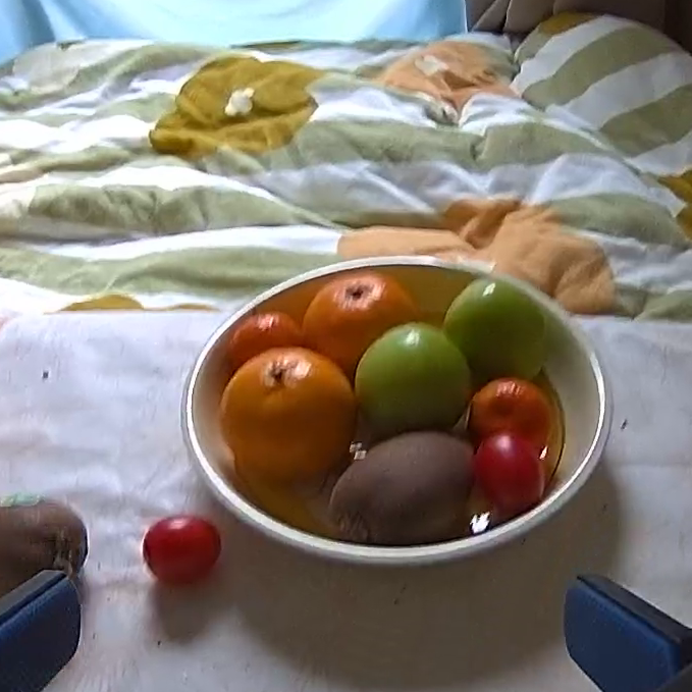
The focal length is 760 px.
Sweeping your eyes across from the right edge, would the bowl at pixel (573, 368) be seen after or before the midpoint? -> Before
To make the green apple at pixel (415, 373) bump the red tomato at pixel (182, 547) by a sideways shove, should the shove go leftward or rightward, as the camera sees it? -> Leftward
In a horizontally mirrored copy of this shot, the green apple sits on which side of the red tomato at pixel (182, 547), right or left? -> Left
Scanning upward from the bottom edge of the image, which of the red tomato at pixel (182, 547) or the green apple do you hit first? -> The red tomato
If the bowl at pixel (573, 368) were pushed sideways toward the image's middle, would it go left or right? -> Left
